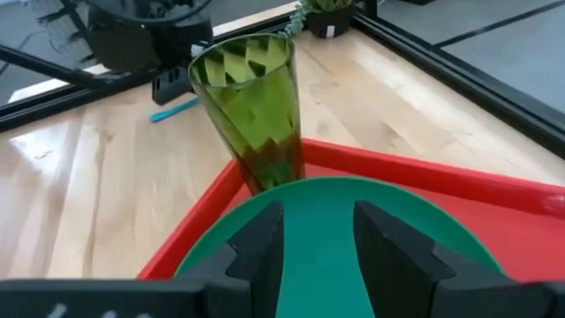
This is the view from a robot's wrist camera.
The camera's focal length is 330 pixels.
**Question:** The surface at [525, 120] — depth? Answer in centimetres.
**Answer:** Roughly 34.6 cm from the viewpoint.

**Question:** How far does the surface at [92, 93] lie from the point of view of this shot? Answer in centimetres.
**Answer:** About 60.0 cm from the camera.

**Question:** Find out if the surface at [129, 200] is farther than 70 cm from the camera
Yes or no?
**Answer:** No.

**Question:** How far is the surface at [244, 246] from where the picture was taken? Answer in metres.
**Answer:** 0.071 m, roughly.

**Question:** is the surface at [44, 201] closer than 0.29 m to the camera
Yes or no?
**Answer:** No.

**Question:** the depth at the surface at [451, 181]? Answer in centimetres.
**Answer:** It's 31.2 cm away.

